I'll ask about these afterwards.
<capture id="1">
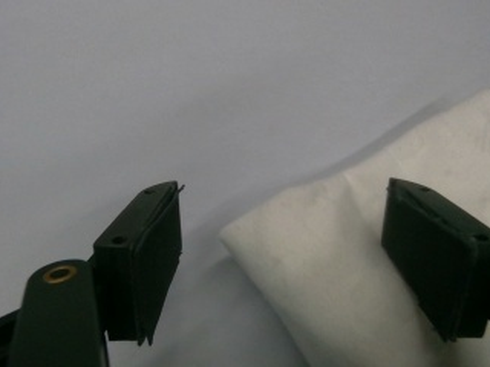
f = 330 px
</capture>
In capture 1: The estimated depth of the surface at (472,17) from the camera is 18.3 cm.
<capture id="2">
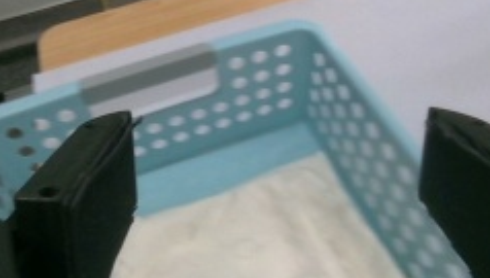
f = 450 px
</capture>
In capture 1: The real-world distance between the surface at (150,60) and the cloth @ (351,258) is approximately 13.4 cm.
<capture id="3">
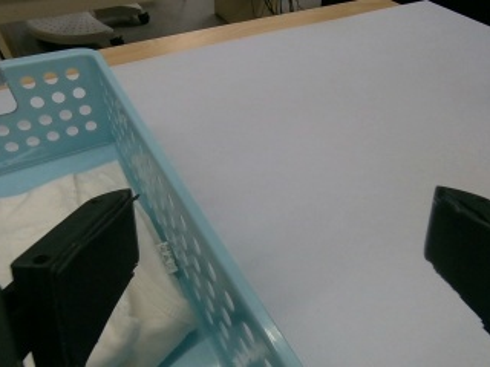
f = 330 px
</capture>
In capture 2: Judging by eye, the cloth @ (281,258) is 24.9 cm from the camera.
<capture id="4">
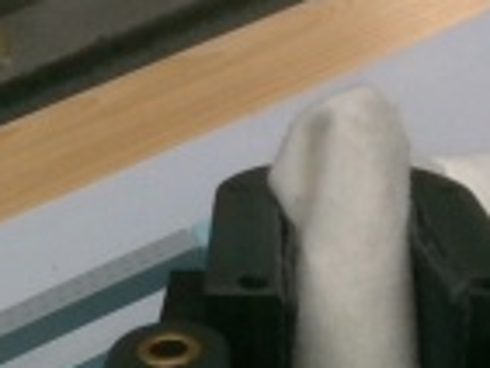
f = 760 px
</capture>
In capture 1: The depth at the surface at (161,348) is 10.3 cm.
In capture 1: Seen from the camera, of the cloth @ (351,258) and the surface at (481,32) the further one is the surface at (481,32).
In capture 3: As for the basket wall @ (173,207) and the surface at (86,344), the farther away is the basket wall @ (173,207).
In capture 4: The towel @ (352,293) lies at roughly 9.0 cm from the camera.
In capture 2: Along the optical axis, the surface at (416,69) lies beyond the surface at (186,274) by 12.1 cm.
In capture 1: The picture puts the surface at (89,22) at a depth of 17.9 cm.
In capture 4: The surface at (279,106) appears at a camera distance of 41.8 cm.
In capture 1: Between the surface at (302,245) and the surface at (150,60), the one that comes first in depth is the surface at (302,245).
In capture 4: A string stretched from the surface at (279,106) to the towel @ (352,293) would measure 33.2 cm.
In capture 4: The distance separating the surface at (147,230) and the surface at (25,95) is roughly 111.8 cm.
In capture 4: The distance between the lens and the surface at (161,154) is 40.7 cm.
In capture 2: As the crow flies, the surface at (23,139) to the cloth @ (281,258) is 16.3 cm.
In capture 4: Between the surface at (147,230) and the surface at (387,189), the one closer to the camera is the surface at (387,189).
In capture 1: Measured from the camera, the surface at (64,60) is 16.5 cm away.
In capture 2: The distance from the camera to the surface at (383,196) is 24.7 cm.
